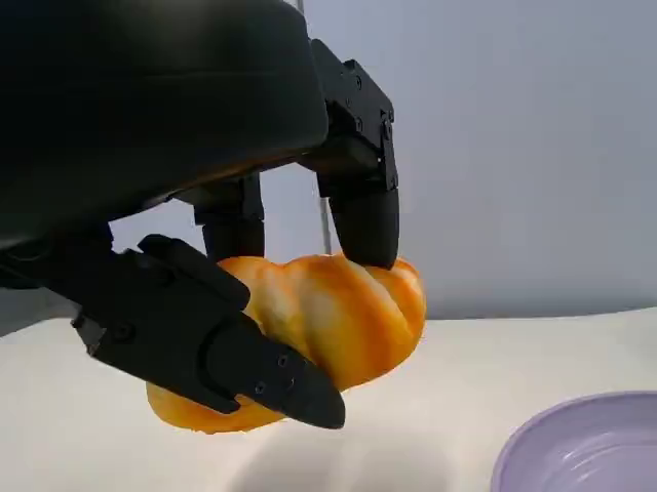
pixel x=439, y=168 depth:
42.1 cm
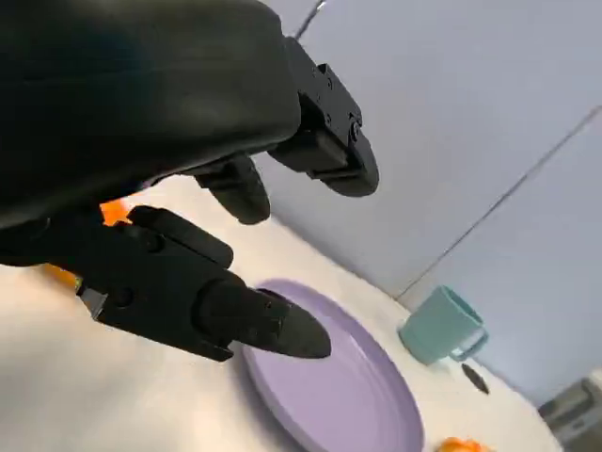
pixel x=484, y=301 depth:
66.1 cm
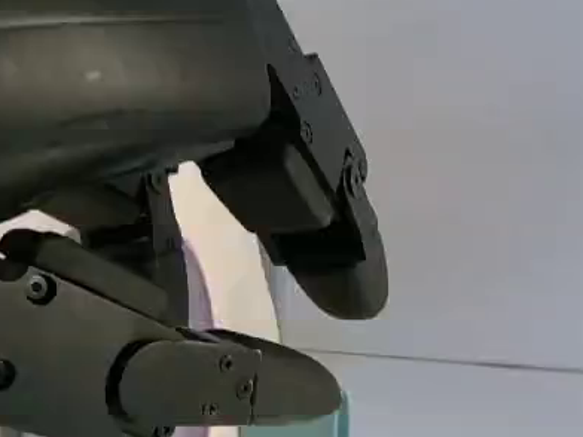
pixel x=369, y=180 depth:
59.7 cm
